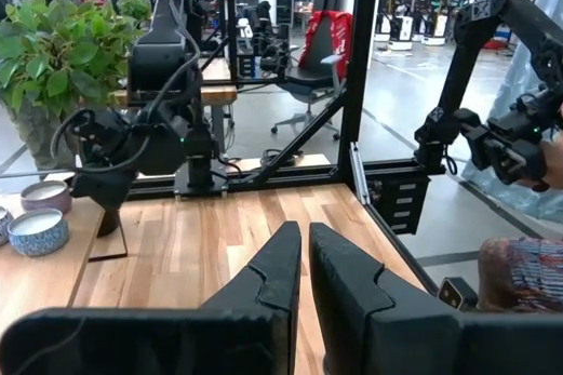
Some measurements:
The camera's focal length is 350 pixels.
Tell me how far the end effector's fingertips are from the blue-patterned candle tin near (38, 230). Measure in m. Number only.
0.436
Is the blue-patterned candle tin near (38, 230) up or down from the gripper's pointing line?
down
